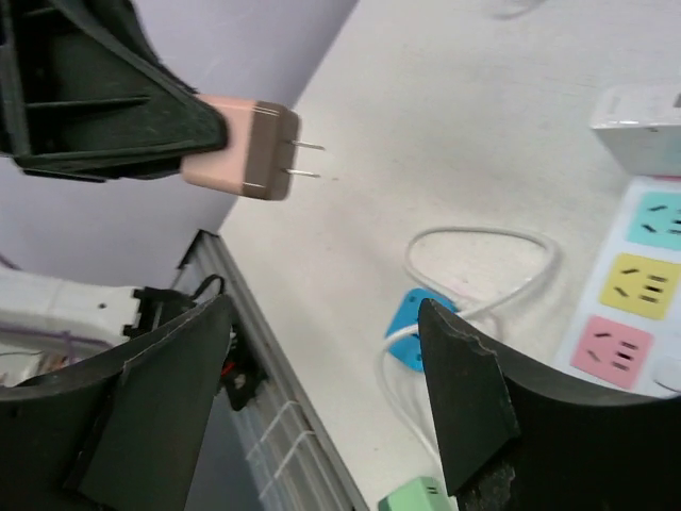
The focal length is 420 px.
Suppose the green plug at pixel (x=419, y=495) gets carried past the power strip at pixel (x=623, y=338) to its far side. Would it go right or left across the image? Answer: right
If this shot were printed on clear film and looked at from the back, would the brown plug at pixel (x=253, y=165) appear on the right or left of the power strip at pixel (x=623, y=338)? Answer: right
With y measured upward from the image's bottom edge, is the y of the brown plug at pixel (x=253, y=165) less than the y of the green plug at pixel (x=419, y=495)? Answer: no
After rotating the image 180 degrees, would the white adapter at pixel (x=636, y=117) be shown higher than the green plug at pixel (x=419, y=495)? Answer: no
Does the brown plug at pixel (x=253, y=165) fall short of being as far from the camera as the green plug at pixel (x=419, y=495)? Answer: yes
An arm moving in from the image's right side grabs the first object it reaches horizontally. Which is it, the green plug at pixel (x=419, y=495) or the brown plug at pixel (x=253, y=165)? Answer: the green plug
